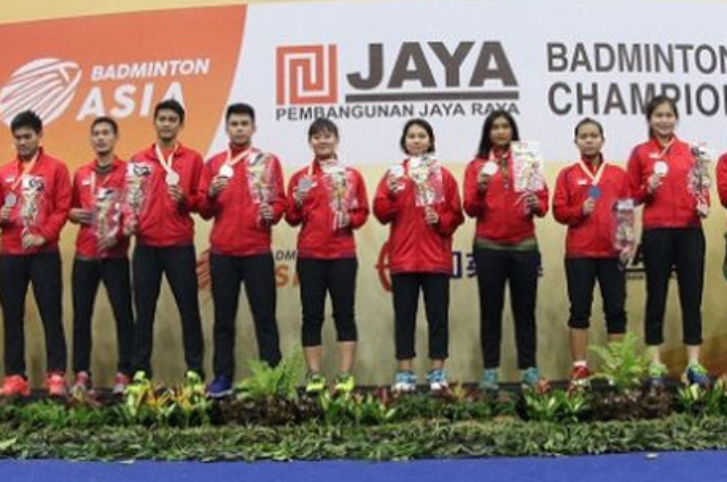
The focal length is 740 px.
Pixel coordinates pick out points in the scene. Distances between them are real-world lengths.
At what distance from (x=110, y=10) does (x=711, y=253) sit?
4.66 metres

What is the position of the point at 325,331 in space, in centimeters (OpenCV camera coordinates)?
(-26, 63, 515)

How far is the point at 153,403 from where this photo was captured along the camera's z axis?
3.84m

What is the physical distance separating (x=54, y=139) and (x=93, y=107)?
36cm

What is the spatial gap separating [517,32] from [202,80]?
7.40ft

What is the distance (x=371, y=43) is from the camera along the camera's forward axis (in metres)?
5.26

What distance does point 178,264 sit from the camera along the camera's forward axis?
4.45 m

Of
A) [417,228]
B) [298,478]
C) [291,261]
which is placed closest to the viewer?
[298,478]

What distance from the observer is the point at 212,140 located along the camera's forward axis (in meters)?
5.30

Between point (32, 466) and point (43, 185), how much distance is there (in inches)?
78.0

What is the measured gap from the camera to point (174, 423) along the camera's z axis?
3.81 m

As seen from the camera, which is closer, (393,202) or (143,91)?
(393,202)

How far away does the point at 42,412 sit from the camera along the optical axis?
3.91m

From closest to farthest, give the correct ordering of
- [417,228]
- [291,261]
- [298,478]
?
[298,478] < [417,228] < [291,261]

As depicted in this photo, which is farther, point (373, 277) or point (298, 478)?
point (373, 277)

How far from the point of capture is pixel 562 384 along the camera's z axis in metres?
4.89

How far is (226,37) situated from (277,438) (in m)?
3.07

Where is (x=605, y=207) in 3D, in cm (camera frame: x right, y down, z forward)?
(144, -20, 442)

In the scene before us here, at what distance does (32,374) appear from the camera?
208 inches

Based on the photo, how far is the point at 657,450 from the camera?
10.9ft

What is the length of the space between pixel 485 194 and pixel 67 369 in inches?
118

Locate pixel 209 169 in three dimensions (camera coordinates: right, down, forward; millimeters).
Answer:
(-934, -433, 4529)
